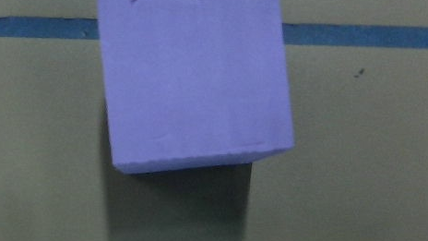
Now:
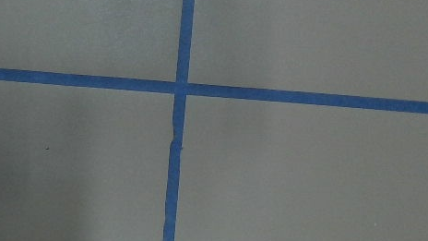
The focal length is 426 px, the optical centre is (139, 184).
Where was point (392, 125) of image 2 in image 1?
out of view
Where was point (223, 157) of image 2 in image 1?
out of view
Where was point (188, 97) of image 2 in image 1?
out of view
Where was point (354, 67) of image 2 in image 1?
out of view
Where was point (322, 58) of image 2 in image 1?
out of view
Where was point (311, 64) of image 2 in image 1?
out of view
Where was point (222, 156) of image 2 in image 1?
out of view
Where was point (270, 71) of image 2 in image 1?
out of view
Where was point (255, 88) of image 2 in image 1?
out of view
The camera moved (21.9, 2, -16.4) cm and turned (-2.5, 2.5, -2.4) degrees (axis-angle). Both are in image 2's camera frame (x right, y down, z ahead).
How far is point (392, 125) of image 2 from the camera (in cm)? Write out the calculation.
In image 1: out of view, so can't triangulate
Estimated depth ≈ 36.5 cm
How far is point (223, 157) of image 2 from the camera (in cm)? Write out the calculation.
In image 1: out of view, so can't triangulate
Estimated depth ≈ 36.5 cm
